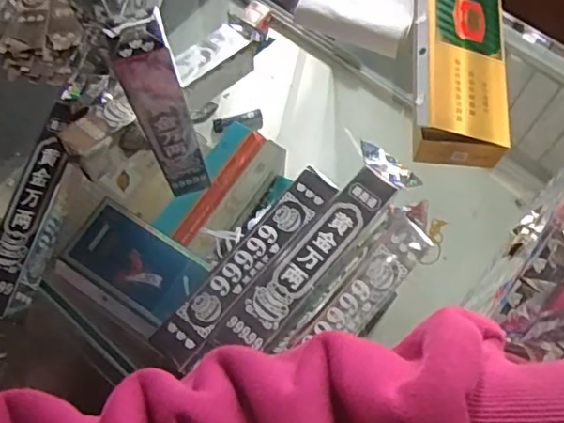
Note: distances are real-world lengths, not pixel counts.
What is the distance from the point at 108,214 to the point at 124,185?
101 millimetres

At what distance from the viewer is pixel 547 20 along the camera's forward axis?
142.9cm

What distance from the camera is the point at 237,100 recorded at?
88.3 centimetres

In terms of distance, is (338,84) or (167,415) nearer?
(167,415)

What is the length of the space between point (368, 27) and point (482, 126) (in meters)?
0.169

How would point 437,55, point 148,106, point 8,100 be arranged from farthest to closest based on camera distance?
point 8,100, point 437,55, point 148,106

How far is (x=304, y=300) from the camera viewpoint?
0.515 meters

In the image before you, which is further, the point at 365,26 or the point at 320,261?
the point at 365,26

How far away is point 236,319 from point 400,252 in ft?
0.527

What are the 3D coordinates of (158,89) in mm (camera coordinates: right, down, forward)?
(-96, -94, 437)

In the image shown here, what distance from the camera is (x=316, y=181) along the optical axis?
560 mm

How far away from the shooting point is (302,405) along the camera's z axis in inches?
8.95

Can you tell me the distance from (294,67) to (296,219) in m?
0.457

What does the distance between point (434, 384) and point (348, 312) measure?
0.307m

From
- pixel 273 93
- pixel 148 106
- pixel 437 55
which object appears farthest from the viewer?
pixel 273 93

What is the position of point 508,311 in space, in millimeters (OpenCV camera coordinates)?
(128, 56, 323)

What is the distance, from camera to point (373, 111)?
87.3 centimetres

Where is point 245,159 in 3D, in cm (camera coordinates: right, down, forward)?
(-5.0, -7.2, 77.8)

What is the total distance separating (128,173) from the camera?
81.6 cm

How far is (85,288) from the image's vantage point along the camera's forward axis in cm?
69.8

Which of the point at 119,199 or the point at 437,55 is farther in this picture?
the point at 119,199

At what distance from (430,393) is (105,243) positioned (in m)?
0.567

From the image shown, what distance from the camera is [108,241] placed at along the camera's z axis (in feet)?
2.284
